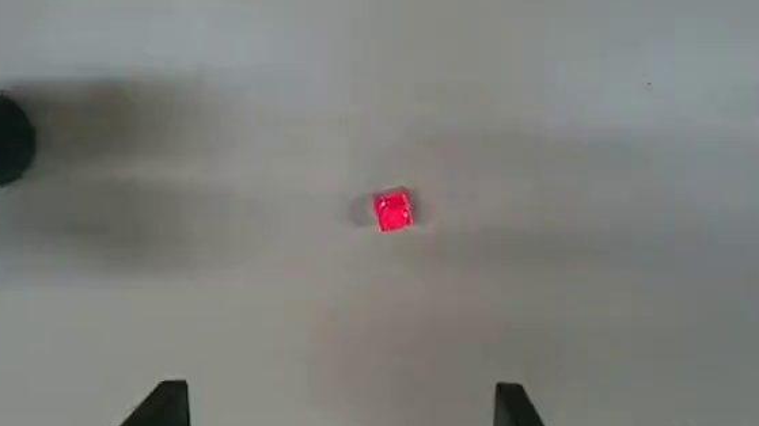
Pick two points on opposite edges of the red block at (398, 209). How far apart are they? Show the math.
Real size ≈ 3.2 cm
Edges: (377, 215), (410, 206)
Size in pixels = √((410 - 377)² + (215 - 206)²) = 34 px
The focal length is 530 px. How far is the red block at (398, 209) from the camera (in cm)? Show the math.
Distance from the camera = focal length × real size / size in pixels = 530 × 3.2 / 34 = 49.9 cm
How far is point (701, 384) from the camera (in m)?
0.573
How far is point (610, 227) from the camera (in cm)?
53.5
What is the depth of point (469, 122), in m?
0.512
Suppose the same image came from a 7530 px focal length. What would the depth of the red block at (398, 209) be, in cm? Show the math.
Distance from the camera = focal length × real size / size in pixels = 7530 × 3.2 / 34 = 708.7 cm
